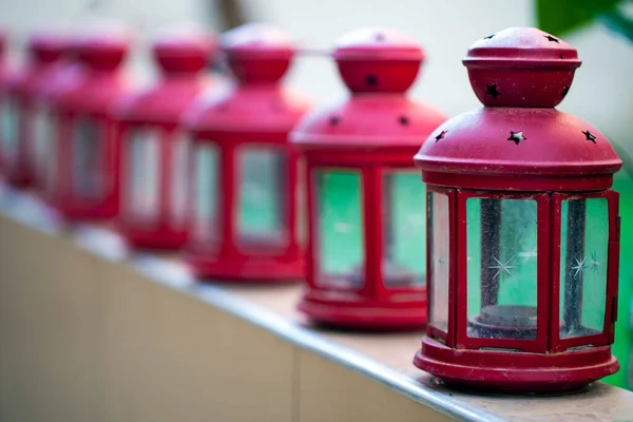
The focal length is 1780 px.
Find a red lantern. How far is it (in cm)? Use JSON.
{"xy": [519, 228], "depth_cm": 104.4}
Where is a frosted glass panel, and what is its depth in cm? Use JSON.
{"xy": [439, 260], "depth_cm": 108.2}
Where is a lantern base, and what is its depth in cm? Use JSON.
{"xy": [515, 368], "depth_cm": 103.0}
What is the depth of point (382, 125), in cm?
120.3
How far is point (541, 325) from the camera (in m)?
1.026
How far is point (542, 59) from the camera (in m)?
1.014
